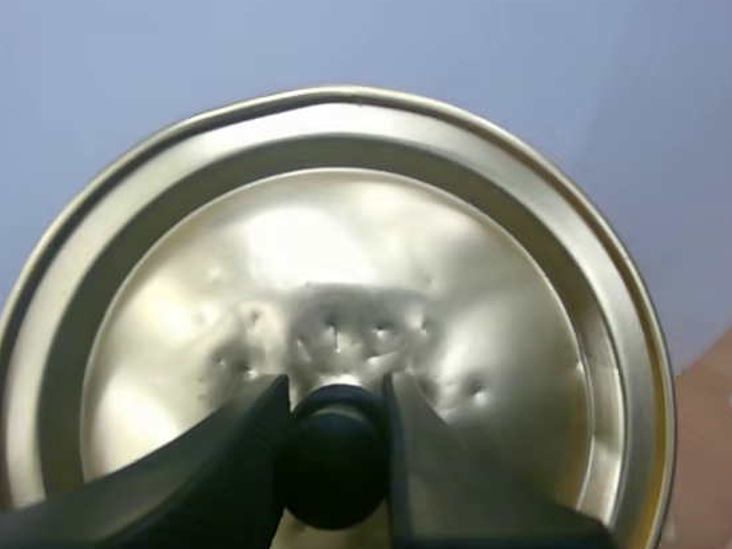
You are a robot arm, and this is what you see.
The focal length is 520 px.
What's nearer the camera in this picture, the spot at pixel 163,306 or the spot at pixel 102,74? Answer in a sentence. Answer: Of the spot at pixel 163,306 and the spot at pixel 102,74, the lower depth value goes to the spot at pixel 163,306.
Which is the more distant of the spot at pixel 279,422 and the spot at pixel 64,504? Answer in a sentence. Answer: When the spot at pixel 279,422 and the spot at pixel 64,504 are compared by camera distance, the farther is the spot at pixel 279,422.
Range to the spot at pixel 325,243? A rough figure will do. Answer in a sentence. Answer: The scene depth at the spot at pixel 325,243 is 14 centimetres.
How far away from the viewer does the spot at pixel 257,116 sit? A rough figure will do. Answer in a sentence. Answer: Relative to the camera, the spot at pixel 257,116 sits at a depth of 14 centimetres.
